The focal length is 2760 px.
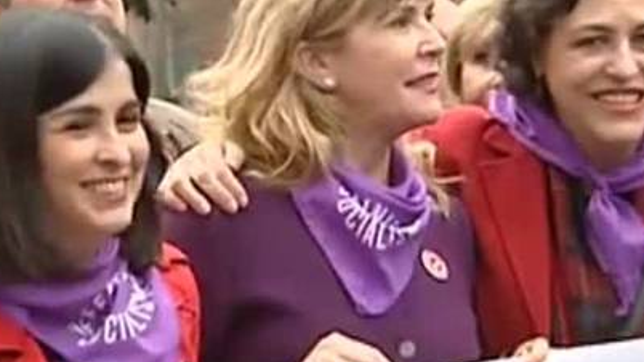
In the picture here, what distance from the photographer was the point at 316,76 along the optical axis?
4.14 m

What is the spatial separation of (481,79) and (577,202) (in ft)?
3.40

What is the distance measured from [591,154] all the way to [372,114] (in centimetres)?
37

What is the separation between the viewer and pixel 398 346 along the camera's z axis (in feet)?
13.3

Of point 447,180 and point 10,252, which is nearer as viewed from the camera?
point 10,252

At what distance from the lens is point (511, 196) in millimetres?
4238

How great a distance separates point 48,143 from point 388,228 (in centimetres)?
60

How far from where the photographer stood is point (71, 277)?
3.71m

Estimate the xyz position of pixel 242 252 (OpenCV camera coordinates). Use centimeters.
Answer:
(-12, 10, 401)

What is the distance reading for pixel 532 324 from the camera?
4208mm

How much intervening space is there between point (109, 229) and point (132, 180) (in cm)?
8

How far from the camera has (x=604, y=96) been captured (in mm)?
4207

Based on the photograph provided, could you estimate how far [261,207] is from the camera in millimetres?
4029

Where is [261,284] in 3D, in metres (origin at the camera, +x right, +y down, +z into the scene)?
(-0.09, 0.15, 4.00)

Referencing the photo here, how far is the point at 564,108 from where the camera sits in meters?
4.25

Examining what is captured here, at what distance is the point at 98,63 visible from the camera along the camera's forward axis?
3747 mm

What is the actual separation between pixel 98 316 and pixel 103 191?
0.17 metres

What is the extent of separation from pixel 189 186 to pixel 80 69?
344mm

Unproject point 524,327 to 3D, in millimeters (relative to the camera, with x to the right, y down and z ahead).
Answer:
(307, 222, 4211)
